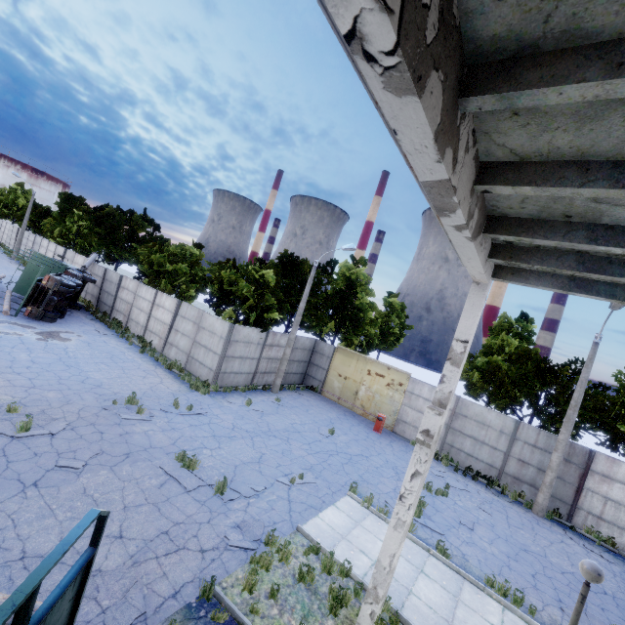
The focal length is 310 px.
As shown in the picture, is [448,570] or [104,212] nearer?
[448,570]

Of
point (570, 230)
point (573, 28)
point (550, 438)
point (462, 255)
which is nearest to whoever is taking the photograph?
point (573, 28)

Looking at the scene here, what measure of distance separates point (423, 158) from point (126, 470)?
34.5ft

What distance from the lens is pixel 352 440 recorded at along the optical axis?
1638cm

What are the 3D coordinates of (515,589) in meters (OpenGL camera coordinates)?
(5.63, -7.69, -8.68)

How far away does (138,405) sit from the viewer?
12562mm

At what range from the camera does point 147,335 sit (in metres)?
21.8

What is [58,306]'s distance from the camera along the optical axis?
68.4 feet

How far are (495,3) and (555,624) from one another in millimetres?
13200

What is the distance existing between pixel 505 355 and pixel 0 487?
28917mm

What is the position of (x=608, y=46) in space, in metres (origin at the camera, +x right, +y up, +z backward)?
(1.97, 1.77, -2.08)

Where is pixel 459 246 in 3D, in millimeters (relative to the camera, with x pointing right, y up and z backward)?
(2217, 995, -4715)

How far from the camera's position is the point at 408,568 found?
339 inches

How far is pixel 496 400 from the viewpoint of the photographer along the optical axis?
20.3 m

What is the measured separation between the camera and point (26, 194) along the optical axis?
5794 centimetres

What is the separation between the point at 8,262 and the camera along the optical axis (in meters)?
36.3

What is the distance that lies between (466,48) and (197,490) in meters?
10.7

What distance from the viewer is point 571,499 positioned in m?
14.8

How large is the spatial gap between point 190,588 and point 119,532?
206cm

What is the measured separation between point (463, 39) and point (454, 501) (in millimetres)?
15766

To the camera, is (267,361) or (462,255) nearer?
(462,255)

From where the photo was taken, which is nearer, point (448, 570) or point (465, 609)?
point (465, 609)

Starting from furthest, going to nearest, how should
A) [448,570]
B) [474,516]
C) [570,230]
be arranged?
[474,516]
[448,570]
[570,230]
